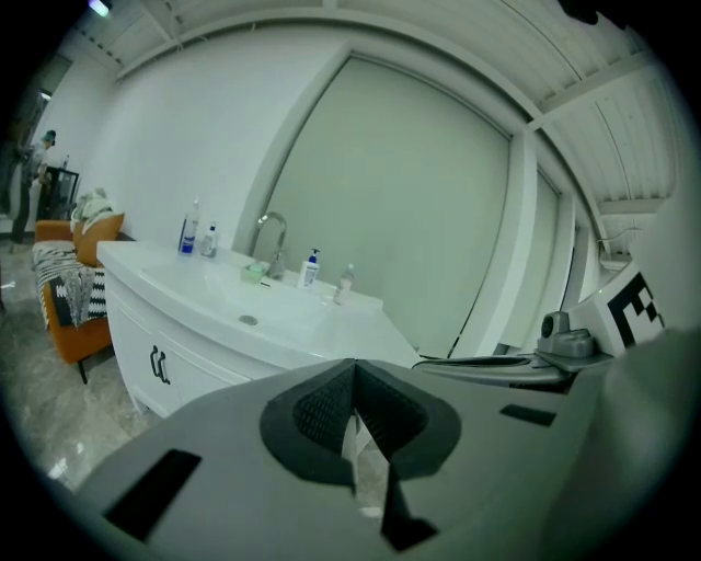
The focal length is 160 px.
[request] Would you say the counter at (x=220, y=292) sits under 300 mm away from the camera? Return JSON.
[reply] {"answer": false}
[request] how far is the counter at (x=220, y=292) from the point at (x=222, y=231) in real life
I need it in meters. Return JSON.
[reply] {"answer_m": 0.331}
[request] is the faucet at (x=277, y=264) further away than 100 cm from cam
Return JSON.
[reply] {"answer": false}
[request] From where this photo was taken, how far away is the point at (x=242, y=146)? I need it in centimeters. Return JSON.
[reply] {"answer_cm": 59.9}
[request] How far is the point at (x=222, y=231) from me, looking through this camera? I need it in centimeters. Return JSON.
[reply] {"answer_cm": 65.6}
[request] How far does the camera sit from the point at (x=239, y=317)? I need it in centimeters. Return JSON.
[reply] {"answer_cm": 50.2}
